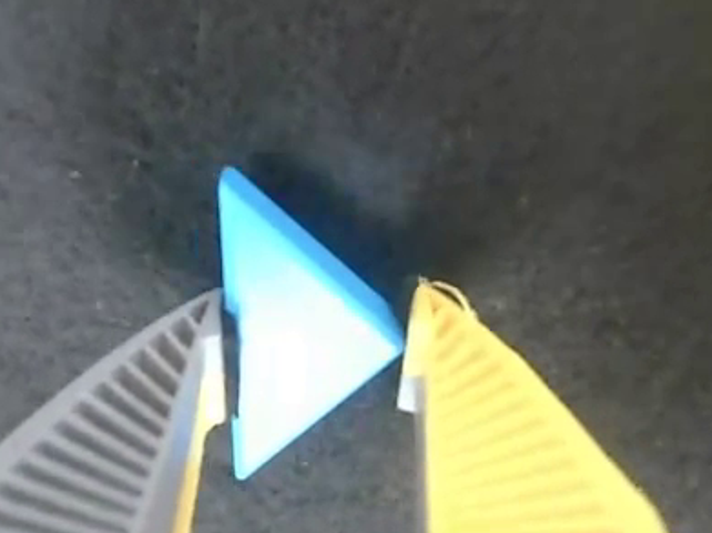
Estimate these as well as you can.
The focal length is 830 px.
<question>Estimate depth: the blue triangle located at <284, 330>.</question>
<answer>11.4 cm</answer>
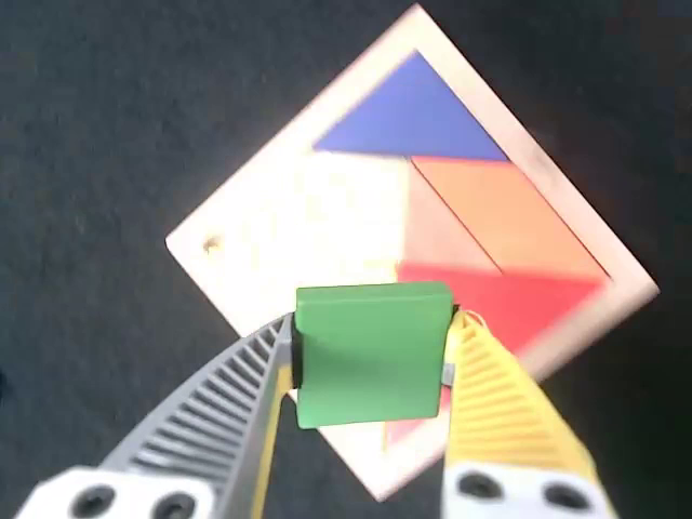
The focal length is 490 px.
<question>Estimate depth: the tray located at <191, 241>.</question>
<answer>17.7 cm</answer>
